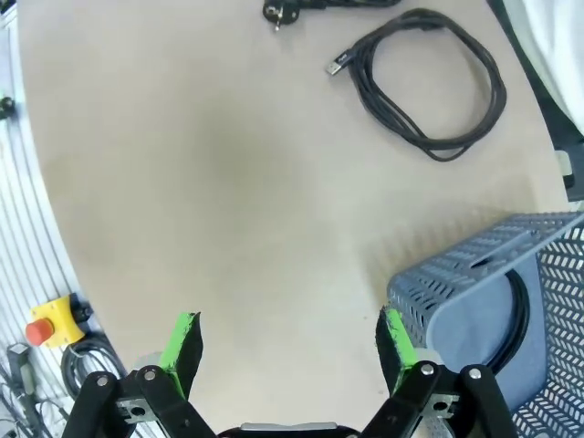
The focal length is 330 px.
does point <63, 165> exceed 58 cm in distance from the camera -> No
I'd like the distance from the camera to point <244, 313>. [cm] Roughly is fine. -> 32 cm
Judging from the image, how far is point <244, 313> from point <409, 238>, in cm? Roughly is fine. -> 18 cm
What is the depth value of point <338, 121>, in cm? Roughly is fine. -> 31 cm
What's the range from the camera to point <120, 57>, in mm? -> 300 mm
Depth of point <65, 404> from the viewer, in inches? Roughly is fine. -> 18 in
